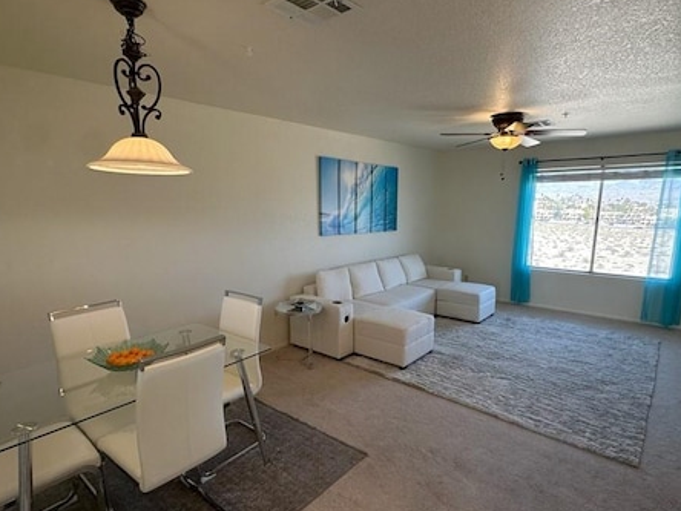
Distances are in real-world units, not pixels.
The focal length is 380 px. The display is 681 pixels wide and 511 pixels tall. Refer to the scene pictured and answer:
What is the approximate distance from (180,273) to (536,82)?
3132 mm

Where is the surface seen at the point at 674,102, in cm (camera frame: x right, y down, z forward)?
(280, -127, 328)

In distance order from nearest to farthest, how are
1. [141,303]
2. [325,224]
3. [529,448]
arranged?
[529,448], [141,303], [325,224]

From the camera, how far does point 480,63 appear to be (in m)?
2.38

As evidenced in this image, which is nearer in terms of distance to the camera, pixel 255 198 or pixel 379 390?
pixel 379 390

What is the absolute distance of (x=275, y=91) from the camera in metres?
2.96

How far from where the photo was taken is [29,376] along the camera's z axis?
1993 millimetres

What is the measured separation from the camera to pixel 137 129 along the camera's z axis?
1.74 metres

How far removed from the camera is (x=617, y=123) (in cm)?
416

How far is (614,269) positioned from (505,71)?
13.2 feet

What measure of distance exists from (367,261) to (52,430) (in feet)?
13.5

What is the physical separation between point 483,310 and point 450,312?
1.44 feet

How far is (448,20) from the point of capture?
1.83 metres

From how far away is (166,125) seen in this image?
310 cm

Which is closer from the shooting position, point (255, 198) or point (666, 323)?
point (255, 198)

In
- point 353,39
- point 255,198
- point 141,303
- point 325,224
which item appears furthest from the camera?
point 325,224

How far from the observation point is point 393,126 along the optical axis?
4.37m

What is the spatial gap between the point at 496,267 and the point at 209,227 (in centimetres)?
455

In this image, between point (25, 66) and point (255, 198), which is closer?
point (25, 66)

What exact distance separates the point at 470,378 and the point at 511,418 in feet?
2.12

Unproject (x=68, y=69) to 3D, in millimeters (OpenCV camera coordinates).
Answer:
(-1717, -1161, 2465)

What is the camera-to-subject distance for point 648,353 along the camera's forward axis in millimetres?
3982

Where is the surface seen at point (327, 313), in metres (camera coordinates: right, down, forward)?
(-0.13, 0.61, 3.88)
